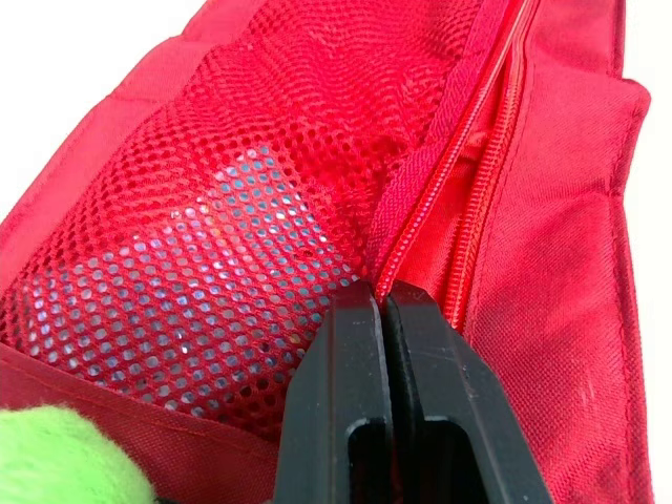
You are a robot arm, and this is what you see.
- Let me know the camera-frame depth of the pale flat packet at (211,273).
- Its depth is about 10.0 cm.
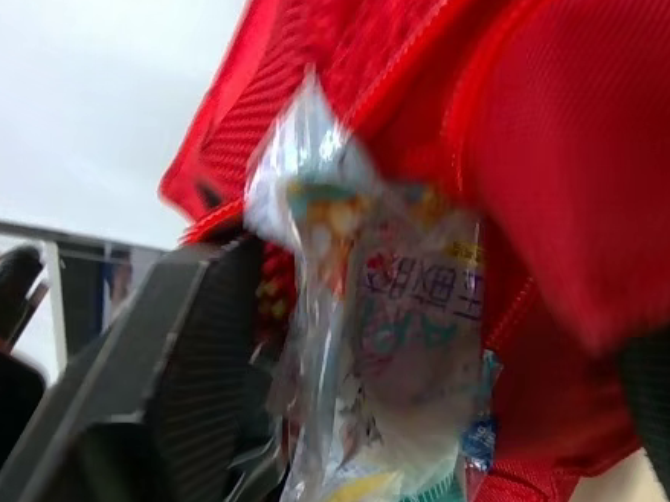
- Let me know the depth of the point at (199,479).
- Its depth is about 7.1 cm.
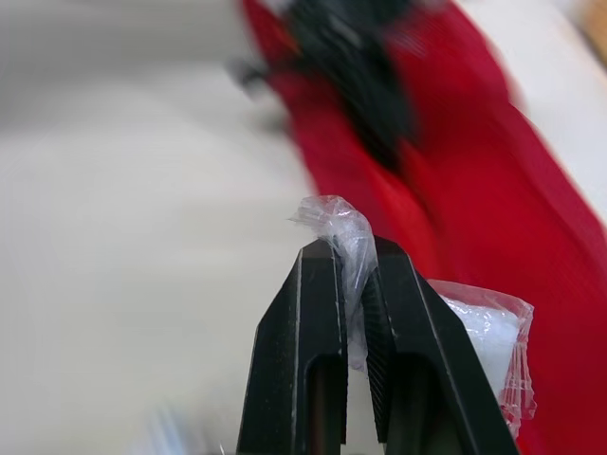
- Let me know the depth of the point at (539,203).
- Its depth is about 21.4 cm.
